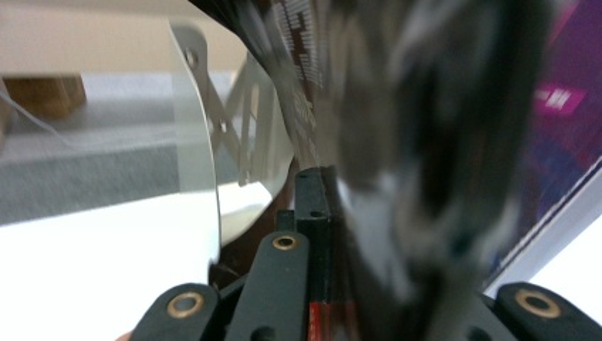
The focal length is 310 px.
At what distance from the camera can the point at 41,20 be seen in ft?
3.360

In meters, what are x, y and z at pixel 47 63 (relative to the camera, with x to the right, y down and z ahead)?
(-0.915, -0.389, 1.106)

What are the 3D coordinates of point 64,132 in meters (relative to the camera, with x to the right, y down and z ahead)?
(-1.073, -0.172, 1.391)

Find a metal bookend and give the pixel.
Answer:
(193, 142)

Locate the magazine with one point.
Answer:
[428, 176]

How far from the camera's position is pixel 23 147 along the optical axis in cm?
126.5

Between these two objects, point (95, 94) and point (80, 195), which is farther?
point (95, 94)

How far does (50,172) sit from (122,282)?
1275 millimetres

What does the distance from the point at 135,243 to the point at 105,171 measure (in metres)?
1.189

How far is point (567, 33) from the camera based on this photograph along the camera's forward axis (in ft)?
0.441

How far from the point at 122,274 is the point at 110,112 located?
1641 millimetres

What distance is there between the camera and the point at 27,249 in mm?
234

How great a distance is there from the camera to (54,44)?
3.548ft

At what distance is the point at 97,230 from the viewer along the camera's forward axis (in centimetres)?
25.8

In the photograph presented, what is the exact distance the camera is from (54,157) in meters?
1.254

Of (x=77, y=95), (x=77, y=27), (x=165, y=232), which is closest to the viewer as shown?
(x=165, y=232)

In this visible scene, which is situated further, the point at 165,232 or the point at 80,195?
the point at 80,195

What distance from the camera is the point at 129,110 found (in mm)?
1637

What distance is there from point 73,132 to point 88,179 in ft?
1.210
